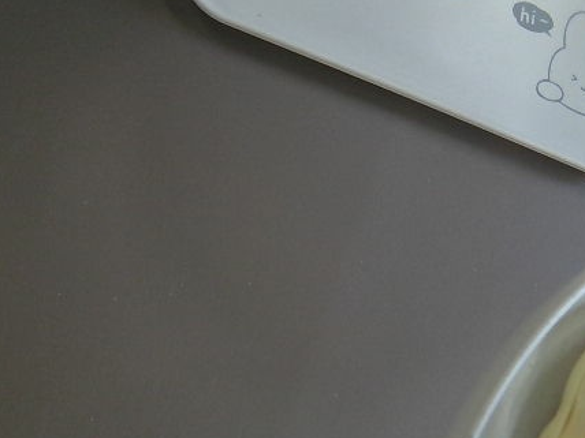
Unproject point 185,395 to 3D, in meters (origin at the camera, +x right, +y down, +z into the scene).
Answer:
(-0.055, 0.090, 0.325)

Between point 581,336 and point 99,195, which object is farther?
point 99,195

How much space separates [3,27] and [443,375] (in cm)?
29.0

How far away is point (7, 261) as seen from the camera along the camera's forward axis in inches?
12.30

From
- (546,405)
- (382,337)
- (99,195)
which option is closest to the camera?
(546,405)

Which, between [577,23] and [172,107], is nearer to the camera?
[172,107]

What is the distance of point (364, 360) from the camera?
13.64 inches

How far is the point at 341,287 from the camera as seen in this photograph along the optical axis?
0.35 m

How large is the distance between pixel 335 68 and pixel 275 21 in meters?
0.04

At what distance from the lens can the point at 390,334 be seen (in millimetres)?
351

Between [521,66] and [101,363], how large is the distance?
0.950 feet

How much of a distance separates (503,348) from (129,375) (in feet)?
0.69

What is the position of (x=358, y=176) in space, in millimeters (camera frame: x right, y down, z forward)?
(37, -23, 354)

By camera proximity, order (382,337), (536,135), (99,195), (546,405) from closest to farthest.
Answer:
(546,405), (99,195), (382,337), (536,135)

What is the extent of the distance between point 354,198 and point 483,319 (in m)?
0.11

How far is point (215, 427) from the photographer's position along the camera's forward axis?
1.072ft

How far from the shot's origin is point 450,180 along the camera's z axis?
36.6 cm

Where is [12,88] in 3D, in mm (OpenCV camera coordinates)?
(-133, -62, 319)

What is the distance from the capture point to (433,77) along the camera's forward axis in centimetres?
36.6

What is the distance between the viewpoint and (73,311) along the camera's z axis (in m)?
0.32

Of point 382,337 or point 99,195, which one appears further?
point 382,337

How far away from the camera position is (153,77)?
33.4cm

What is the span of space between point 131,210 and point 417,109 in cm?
16.7
